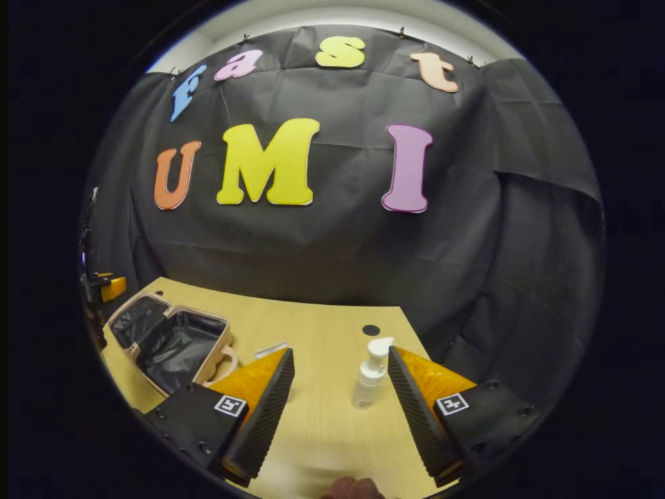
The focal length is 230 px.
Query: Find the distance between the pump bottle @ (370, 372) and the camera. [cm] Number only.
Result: 31.4
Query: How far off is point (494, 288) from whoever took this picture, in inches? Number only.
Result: 29.2
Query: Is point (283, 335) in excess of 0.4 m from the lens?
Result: Yes.
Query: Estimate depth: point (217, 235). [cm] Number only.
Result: 75.2
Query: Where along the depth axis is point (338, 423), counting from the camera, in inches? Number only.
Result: 12.4
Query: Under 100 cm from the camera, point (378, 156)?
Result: Yes.
